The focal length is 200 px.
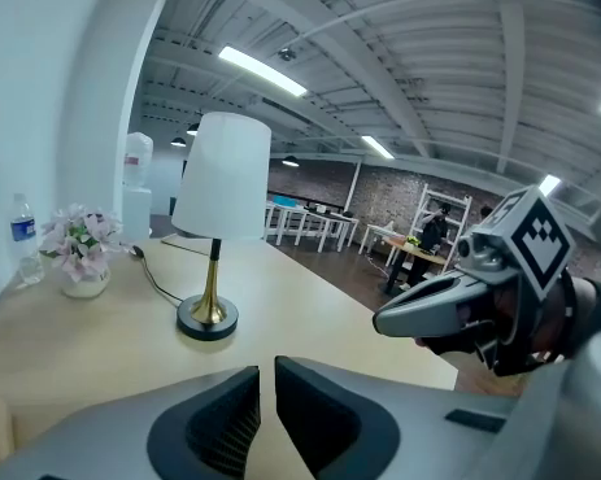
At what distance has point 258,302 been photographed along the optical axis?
0.479m

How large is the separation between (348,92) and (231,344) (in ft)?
12.902

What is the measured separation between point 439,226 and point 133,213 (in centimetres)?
361.8

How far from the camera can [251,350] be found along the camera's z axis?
319 millimetres

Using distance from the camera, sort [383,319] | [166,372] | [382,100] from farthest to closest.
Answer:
[382,100] → [166,372] → [383,319]

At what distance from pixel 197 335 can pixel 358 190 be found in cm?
608.3

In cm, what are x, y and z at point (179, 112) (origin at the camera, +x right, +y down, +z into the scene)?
(-304.8, -356.4, 422.3)

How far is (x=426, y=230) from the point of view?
2.734m

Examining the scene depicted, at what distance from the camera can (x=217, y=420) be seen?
53mm

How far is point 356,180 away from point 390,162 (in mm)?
1097

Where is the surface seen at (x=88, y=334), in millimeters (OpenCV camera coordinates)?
(-365, 157, 196)

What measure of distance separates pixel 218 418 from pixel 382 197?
232.39 inches

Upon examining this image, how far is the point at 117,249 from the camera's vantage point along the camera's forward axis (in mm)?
298

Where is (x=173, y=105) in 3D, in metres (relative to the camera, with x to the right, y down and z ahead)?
(-3.089, -3.621, 3.960)

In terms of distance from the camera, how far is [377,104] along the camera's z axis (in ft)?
10.231

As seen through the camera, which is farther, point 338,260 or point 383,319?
point 338,260

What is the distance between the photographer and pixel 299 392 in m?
0.071

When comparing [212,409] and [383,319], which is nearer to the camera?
[212,409]

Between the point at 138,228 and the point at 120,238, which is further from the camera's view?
the point at 138,228

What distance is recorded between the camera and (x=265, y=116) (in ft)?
14.688

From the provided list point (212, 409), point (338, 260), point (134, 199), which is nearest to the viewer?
point (212, 409)

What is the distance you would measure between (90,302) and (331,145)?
21.105 ft

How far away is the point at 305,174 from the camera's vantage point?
6.052 metres
